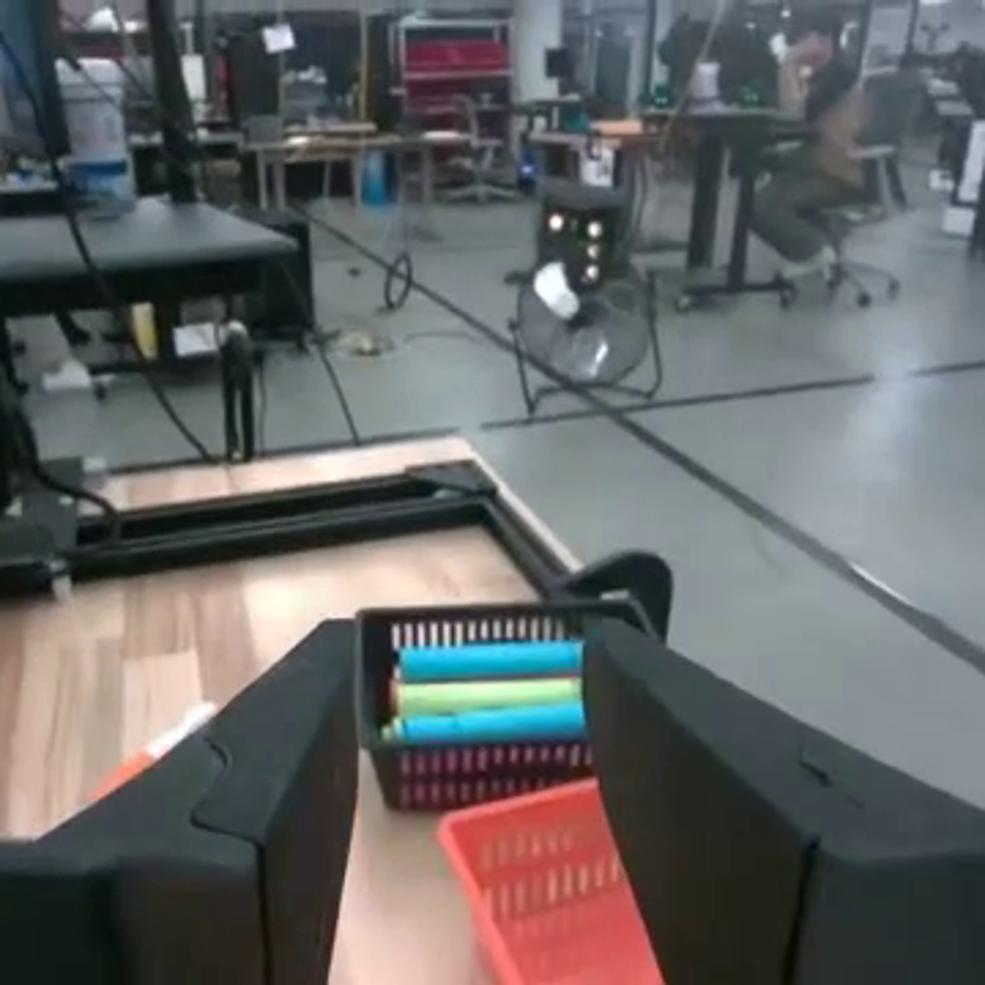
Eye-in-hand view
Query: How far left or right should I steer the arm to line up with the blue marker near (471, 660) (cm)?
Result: Right 3.4 cm
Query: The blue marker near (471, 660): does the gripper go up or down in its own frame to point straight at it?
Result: Down
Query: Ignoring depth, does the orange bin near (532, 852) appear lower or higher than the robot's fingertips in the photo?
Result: Lower
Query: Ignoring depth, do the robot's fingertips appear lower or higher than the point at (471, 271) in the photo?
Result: Lower
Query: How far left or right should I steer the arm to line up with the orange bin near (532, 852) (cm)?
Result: Right 4.8 cm
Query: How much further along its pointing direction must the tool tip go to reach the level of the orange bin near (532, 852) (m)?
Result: 0.187 m
